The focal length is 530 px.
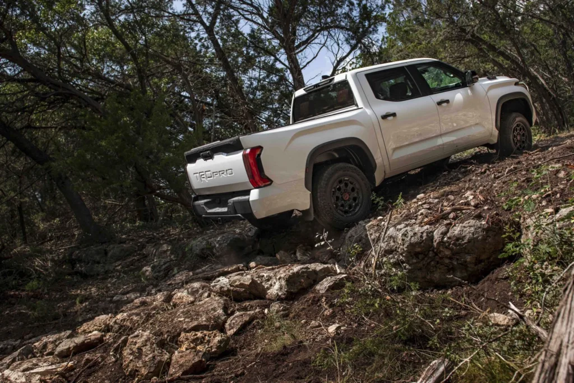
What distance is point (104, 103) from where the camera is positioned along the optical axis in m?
10.6

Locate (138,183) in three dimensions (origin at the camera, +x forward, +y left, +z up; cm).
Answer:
(856, 242, 14)

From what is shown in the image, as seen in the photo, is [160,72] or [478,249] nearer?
[478,249]

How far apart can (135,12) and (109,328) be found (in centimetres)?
747

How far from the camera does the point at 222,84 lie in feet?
38.3

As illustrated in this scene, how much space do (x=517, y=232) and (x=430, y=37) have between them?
9.40 meters

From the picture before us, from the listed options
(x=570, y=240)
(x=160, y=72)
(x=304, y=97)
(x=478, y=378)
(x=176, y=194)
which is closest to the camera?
(x=478, y=378)

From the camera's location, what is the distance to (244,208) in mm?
5652

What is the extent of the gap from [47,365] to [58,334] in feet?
2.35

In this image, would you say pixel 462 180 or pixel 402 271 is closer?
pixel 402 271

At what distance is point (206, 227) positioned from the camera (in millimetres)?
9266

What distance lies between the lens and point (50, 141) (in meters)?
10.5

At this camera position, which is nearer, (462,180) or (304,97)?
(462,180)

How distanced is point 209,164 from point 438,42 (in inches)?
350

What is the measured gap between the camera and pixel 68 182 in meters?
9.55

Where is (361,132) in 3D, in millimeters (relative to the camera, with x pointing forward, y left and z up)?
(6371, -900, 713)

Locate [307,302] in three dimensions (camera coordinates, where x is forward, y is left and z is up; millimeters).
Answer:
(4719, -184, -996)

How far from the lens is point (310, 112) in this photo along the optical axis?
741cm

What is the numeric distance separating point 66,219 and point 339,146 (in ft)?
25.4

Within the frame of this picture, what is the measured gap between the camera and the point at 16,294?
714 centimetres

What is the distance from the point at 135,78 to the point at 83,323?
740cm

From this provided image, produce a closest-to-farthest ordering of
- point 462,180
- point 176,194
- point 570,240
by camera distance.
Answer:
point 570,240, point 462,180, point 176,194

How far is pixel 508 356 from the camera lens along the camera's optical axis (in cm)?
295
